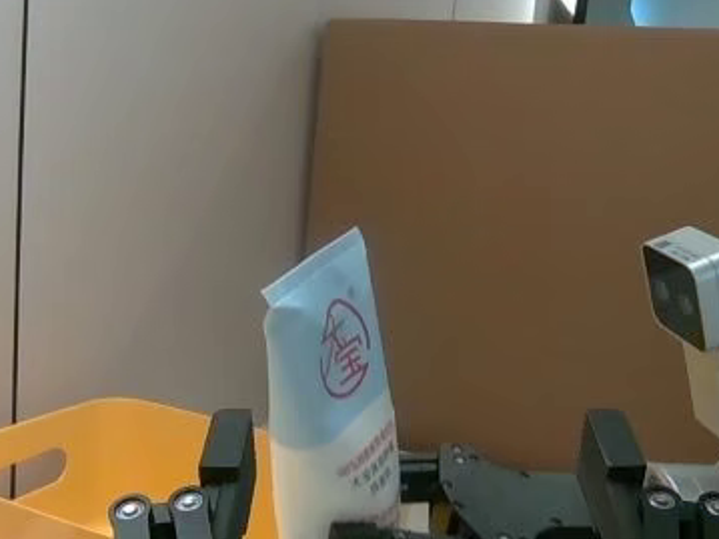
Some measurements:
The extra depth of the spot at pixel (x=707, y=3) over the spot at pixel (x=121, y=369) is 128.0 in.
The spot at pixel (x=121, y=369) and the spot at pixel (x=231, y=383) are 7.9 in apart.
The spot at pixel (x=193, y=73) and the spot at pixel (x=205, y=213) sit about 5.6 in from each other.
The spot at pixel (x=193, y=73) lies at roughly 30.0 in from the camera.
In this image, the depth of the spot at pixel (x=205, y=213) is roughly 32.2 in.
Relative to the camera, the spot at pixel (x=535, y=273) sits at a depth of 34.5 in.
